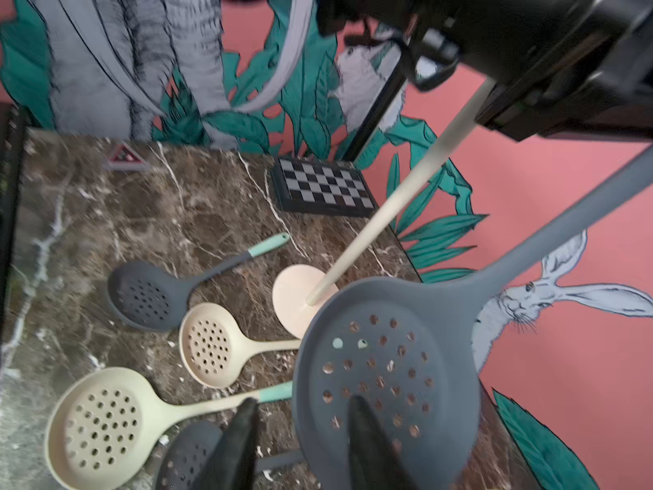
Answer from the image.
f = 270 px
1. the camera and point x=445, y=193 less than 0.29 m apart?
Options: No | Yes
No
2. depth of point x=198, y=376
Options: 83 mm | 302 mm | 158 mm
302 mm
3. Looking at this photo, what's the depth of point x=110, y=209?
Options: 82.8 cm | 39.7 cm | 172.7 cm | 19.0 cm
39.7 cm
